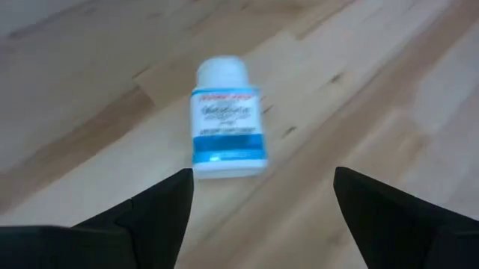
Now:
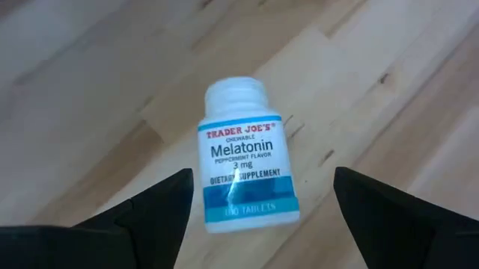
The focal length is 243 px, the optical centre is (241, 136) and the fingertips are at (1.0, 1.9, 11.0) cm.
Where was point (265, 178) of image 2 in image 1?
[242, 133]
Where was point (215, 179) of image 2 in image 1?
[203, 131]
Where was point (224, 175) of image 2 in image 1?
[211, 128]
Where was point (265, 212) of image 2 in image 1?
[240, 158]
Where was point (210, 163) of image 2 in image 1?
[201, 119]
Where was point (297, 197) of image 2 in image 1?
[266, 152]
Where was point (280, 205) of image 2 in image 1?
[252, 154]
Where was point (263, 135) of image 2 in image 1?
[244, 102]
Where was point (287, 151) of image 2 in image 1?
[260, 117]
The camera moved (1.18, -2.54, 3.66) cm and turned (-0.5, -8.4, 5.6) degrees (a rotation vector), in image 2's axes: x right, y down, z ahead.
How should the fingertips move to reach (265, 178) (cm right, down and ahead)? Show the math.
Match in image 1: (242, 133)
Lens distortion: small
With the camera's turn undone = (242, 133) rotated by (0.5, 8.4, -5.6) degrees = (277, 129)
Parallax in y = 129 - 178 = -49 px
Pixels from centre = 129 - 136 = -7 px
Depth = (focal length * move down - pixels from centre * move ahead) / parallax = (243 * (-2.54) - (-7) * 3.66) / (-49) = (-617.22 - (-25.62)) / (-49) = -591.6 / (-49) = 12.1 cm
Right of the camera = (x - centre x) * depth / focal length = (265 - 241) * 12.1 / 243 = 1.2 cm
Down from the camera = (y - centre y) * depth / focal length = (178 - 136) * 12.1 / 243 = 2.1 cm
From the fingertips = (right, down, depth) - fingertips = (1.2, 2.1, 12.1) - (1.0, 1.9, 11.0) = (0.2, 0.2, 1.1) cm
Is that point where the fingertips would close? maybe
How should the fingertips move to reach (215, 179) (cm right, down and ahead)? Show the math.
Match in image 1: (203, 131)
Lens distortion: small
With the camera's turn undone = (203, 131) rotated by (0.5, 8.4, -5.6) degrees = (238, 131)
Parallax in y = 131 - 179 = -48 px
Pixels from centre = 131 - 136 = -5 px
Depth = (focal length * move down - pixels from centre * move ahead) / parallax = (243 * (-2.54) - (-5) * 3.66) / (-48) = (-617.22 - (-18.3)) / (-48) = -598.92 / (-48) = 12.5 cm
Right of the camera = (x - centre x) * depth / focal length = (215 - 241) * 12.5 / 243 = -1.3 cm
Down from the camera = (y - centre y) * depth / focal length = (179 - 136) * 12.5 / 243 = 2.2 cm
From the fingertips = (right, down, depth) - fingertips = (-1.3, 2.2, 12.5) - (1.0, 1.9, 11.0) = (-2.3, 0.3, 1.5) cm
Is that point where the fingertips would close? maybe
